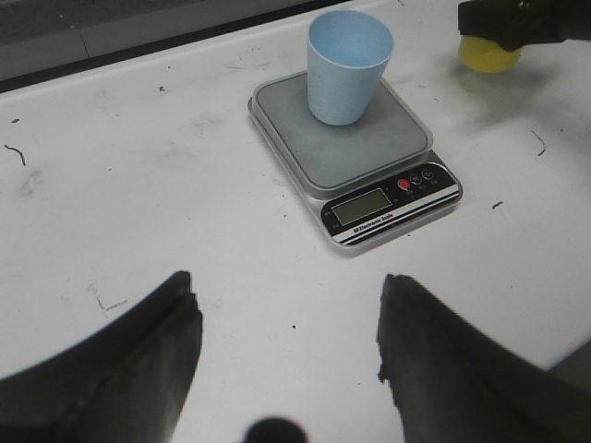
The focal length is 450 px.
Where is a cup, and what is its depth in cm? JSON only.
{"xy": [349, 41], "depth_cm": 42.5}
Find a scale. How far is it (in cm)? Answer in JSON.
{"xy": [372, 182], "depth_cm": 42.7}
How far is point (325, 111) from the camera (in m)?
0.42
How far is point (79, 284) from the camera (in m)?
0.37
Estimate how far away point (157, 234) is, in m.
0.40
